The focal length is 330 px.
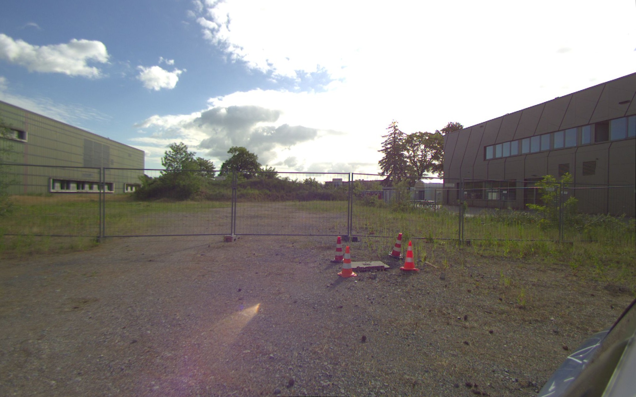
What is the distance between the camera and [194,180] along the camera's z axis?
5097 centimetres

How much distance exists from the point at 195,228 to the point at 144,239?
2.60 metres

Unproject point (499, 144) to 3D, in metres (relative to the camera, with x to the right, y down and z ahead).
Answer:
(21.10, -5.53, 37.35)

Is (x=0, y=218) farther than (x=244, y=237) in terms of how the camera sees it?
Yes

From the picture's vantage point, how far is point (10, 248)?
25.1 ft

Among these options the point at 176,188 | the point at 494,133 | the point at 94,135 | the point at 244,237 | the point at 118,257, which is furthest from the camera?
the point at 94,135

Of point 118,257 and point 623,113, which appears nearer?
point 118,257

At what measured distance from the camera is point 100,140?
56.1 metres

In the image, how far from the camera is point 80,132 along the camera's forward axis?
49984 mm

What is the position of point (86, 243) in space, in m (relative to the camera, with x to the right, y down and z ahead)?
(-5.67, 1.18, 8.21)

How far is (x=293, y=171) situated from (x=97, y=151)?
58007 mm

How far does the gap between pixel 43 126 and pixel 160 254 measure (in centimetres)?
4706

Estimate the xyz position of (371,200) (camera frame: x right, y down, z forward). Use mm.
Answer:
(6312, 591, 36161)

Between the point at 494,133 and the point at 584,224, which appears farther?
the point at 494,133

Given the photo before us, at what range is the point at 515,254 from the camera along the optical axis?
8088mm

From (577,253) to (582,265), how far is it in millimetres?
1068

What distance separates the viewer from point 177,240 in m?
9.34

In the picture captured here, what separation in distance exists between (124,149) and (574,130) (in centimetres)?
7125

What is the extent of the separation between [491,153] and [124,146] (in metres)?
64.9

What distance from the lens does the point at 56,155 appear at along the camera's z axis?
145 ft

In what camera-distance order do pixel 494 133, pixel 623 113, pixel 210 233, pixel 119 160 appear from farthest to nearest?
pixel 119 160
pixel 494 133
pixel 623 113
pixel 210 233

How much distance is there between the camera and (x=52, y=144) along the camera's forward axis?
143ft

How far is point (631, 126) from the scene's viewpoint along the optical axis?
87.1 ft
